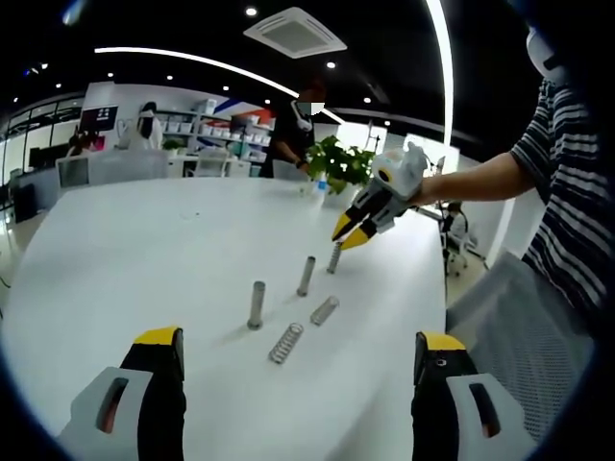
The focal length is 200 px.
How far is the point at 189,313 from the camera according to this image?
0.639ft

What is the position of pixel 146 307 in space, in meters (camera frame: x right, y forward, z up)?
(-0.184, 0.175, -0.081)

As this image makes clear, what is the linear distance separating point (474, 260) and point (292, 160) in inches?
182.39

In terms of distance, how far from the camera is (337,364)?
180 millimetres

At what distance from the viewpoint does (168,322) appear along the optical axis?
0.562ft

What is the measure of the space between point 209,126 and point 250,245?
15.861 ft

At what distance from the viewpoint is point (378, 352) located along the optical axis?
0.20 m

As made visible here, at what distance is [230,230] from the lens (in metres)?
0.43

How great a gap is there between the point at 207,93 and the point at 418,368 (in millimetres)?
5452

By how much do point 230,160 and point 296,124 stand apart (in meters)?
1.82

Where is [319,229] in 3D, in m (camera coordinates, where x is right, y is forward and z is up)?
(0.043, 0.574, 0.026)

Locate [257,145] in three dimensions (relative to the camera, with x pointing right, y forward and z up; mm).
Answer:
(-1156, 4527, 2267)

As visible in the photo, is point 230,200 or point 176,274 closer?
point 176,274

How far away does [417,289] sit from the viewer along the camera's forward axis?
358 millimetres

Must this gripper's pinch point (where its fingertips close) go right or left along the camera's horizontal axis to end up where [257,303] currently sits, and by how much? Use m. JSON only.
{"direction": "left", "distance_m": 0.050}

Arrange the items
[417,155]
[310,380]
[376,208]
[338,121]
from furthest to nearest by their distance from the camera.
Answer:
[338,121] → [376,208] → [417,155] → [310,380]

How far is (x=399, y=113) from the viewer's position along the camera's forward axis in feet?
12.18

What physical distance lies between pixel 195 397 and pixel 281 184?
4.011 feet

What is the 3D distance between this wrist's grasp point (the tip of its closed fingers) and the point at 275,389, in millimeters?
83

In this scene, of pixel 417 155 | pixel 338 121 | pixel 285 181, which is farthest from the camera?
pixel 338 121

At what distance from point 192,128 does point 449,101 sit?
5007mm

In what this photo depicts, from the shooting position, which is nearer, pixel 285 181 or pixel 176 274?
pixel 176 274

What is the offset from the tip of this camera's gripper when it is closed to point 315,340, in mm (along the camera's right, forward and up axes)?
(9, 92, -56)

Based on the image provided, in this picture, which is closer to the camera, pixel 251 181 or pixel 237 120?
pixel 251 181

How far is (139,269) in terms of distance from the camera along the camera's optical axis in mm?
227

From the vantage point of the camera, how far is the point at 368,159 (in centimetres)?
83.4

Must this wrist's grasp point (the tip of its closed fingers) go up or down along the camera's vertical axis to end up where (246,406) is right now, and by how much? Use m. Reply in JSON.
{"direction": "down", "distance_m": 0.078}
